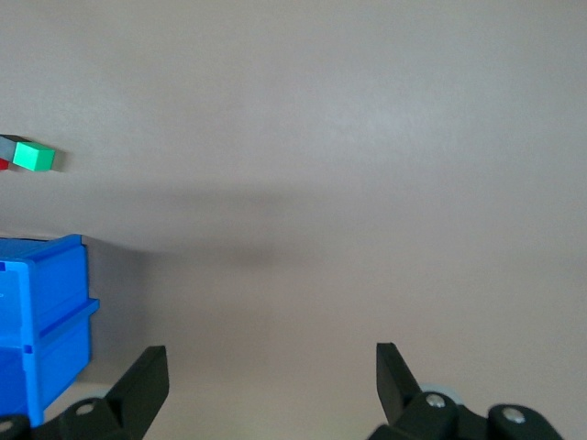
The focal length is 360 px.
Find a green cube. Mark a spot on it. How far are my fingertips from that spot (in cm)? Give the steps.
Where the fingertips would meet: at (272, 350), depth ≈ 16.4 cm
Green cube: at (33, 156), depth ≈ 53.8 cm
Forward = object depth − fingertip depth = 53.8 − 16.4 = 37.4 cm
Right of the fingertips ≈ -39.1 cm
Down from the fingertips ≈ -16.0 cm
Straight-line distance = √(forward² + right² + down²) = √(37.4² + (-39.1)² + (-16.0)²) = 56.4 cm
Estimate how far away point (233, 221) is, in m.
0.579
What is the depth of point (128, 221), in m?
0.592
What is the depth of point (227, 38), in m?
0.525
